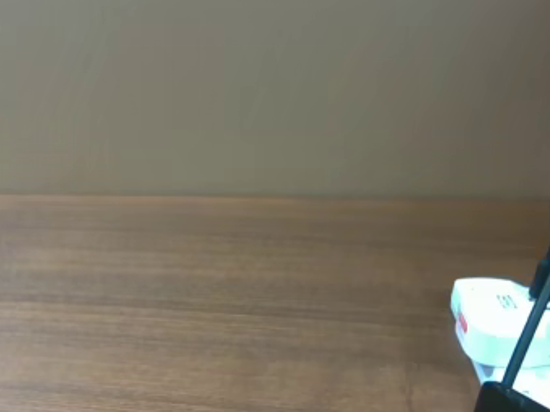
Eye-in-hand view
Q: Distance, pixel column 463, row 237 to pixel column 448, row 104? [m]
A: 0.149 m
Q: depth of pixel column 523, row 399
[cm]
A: 8.6 cm
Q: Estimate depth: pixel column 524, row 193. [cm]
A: 63.1 cm
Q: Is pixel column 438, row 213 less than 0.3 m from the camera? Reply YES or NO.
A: NO
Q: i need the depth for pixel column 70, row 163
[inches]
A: 24.8 in
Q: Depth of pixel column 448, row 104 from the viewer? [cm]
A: 59.1 cm
